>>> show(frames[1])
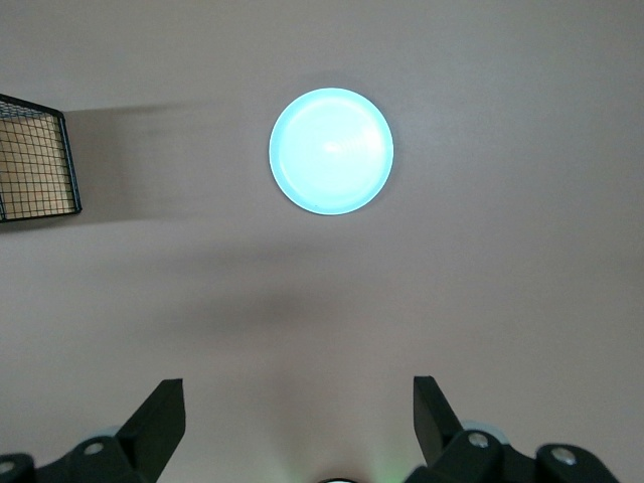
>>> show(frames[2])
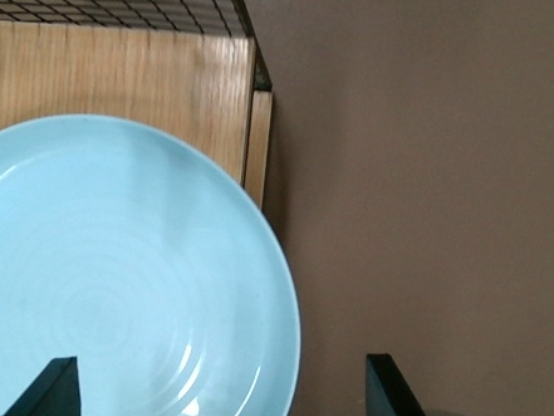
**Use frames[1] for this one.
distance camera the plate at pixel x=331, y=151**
Roughly 59.6 cm.

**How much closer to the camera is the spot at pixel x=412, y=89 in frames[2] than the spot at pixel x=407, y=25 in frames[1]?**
20.0 cm.

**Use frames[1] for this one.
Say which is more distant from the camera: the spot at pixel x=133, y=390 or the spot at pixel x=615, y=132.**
The spot at pixel x=133, y=390.

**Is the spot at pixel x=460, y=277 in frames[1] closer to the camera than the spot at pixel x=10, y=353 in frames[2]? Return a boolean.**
False

